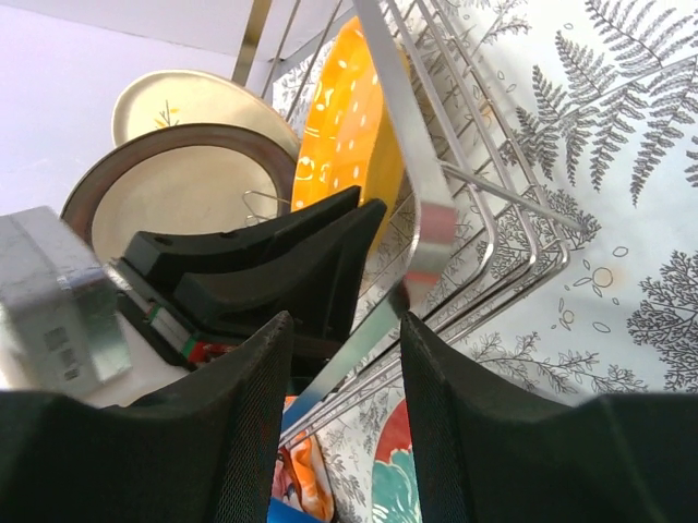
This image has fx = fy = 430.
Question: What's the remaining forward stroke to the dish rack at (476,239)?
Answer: 3.9 inches.

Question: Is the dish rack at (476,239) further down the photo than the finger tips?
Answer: No.

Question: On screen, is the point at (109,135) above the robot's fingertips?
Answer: Yes.

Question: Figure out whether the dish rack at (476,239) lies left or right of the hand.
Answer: Right.

